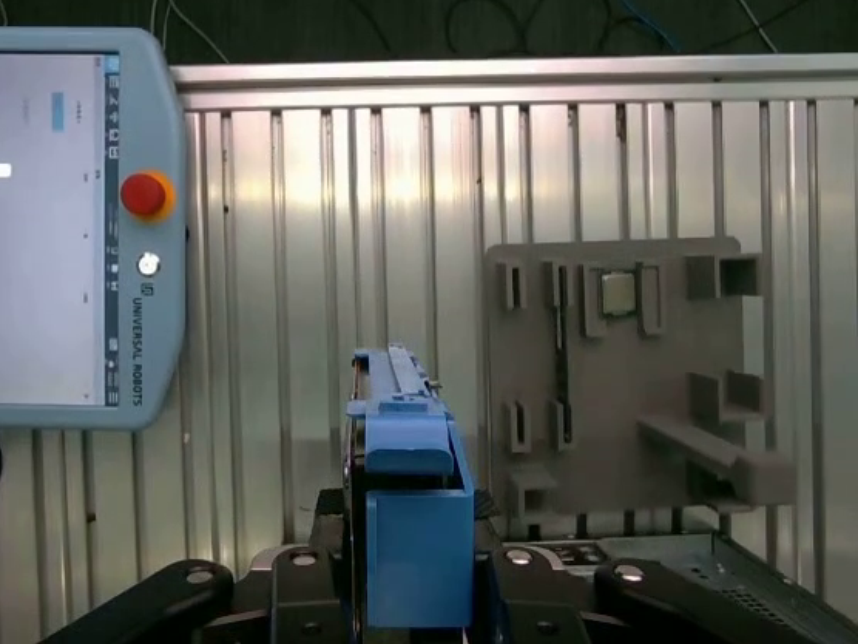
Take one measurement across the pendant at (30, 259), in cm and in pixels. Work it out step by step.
Real span ~ 29.3 cm
Opposite edges: (30, 28), (30, 427)
Apparent span = 427 - 28 = 399 px
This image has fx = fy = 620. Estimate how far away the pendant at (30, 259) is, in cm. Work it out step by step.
Distance from the camera = focal length * real span / apparent span = 620 * 29.3 / 399 = 45.5 cm
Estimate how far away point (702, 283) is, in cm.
46.5
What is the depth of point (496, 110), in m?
0.492
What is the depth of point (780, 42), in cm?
133.7
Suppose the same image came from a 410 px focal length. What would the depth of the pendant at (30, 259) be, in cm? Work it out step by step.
Distance from the camera = focal length * real span / apparent span = 410 * 29.3 / 399 = 30.1 cm
